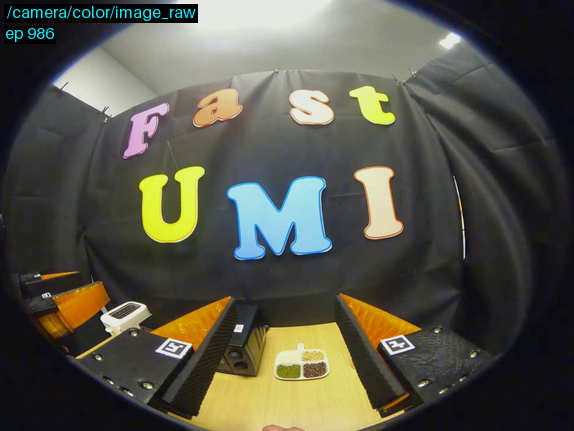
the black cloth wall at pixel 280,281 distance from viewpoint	66.3 centimetres
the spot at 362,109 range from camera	69.5 centimetres
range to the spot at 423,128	63.8 centimetres
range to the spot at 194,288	67.5 centimetres
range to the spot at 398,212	64.5 centimetres
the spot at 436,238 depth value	61.1 centimetres
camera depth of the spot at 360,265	64.7 centimetres
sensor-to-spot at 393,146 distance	66.6 centimetres
